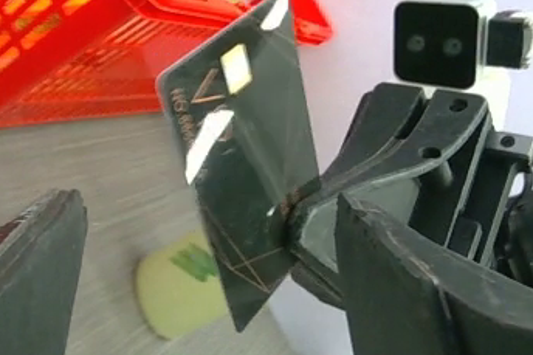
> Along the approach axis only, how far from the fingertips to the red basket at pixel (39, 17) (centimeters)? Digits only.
26.1
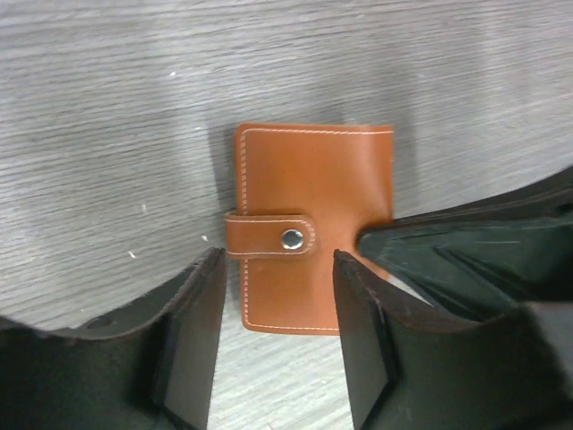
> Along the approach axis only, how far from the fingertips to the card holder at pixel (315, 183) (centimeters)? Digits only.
3.4
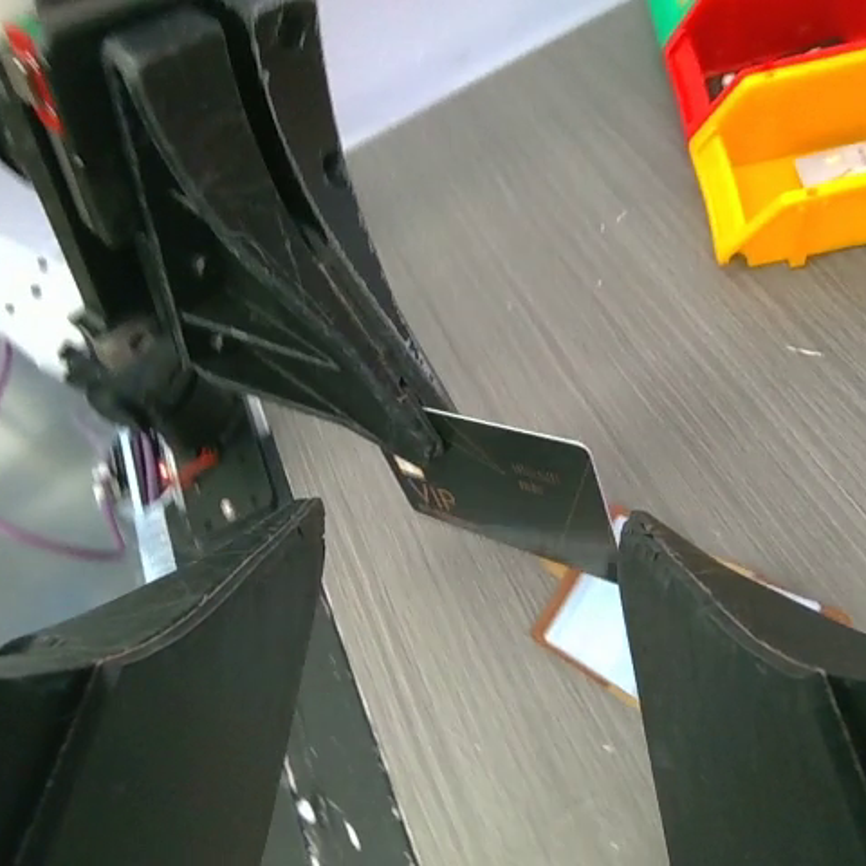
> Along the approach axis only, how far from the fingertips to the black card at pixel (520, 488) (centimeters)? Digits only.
3.0
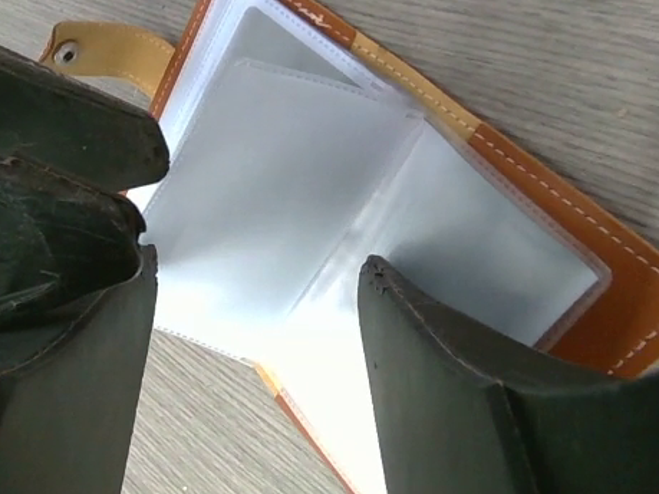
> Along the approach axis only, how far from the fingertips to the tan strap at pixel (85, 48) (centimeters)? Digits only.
7.3
